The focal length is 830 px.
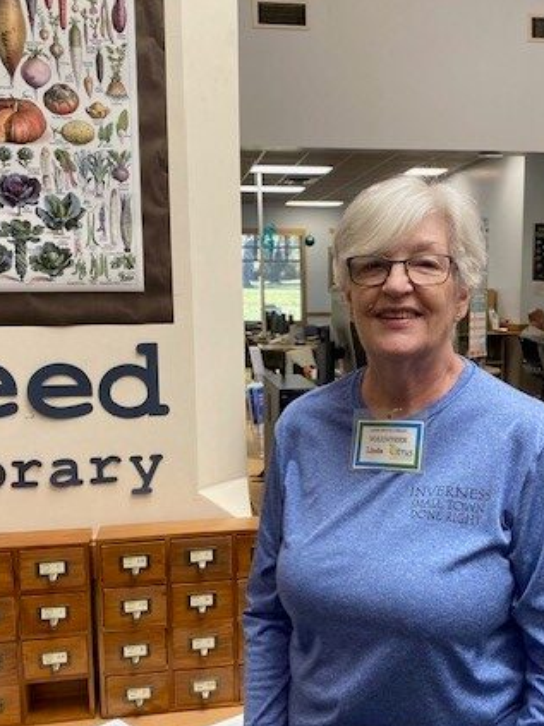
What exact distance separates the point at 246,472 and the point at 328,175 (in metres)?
10.4

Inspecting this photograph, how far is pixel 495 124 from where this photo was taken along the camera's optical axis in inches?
261

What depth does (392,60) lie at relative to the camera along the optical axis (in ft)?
21.2

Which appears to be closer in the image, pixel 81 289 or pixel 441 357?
pixel 441 357

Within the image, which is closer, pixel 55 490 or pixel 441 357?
pixel 441 357

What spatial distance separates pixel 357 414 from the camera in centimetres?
115

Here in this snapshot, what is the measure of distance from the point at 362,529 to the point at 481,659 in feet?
0.72

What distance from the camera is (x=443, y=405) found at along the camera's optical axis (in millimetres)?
1078

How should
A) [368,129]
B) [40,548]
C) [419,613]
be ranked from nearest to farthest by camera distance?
[419,613] → [40,548] → [368,129]

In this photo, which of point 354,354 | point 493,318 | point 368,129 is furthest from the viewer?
point 493,318

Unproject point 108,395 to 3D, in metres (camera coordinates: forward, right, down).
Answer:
(1.80, -0.35, 0.07)

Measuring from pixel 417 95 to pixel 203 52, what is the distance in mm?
5099

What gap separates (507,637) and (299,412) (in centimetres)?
43

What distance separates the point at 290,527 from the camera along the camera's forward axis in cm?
114

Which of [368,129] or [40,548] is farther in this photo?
[368,129]

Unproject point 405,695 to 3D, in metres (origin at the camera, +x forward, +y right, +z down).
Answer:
(1.01, 0.17, 0.42)

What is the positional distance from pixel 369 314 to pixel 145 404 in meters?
0.84

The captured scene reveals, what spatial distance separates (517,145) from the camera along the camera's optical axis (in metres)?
6.65

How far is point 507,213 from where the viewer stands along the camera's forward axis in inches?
437

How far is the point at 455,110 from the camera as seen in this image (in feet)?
21.6

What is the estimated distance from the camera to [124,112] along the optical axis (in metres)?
1.77

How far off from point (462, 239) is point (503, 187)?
35.3 ft

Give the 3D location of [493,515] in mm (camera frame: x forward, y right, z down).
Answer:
(990, 270, 186)
